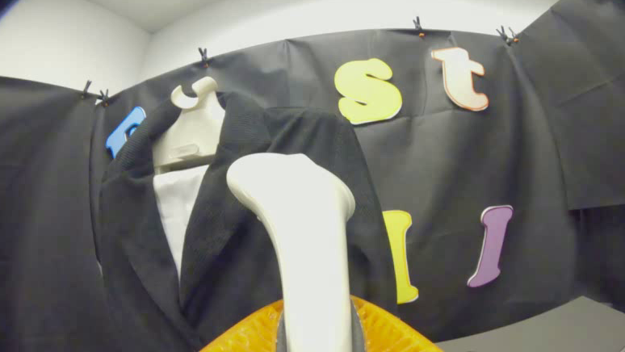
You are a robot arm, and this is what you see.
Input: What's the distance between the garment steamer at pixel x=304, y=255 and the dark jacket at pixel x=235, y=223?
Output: 147 millimeters
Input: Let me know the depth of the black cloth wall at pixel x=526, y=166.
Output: 657 millimeters
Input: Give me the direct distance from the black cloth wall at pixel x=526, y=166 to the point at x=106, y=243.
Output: 1048 millimeters
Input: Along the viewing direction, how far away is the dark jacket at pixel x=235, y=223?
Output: 245 millimeters
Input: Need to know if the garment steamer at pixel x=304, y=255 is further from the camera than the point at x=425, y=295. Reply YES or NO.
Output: NO
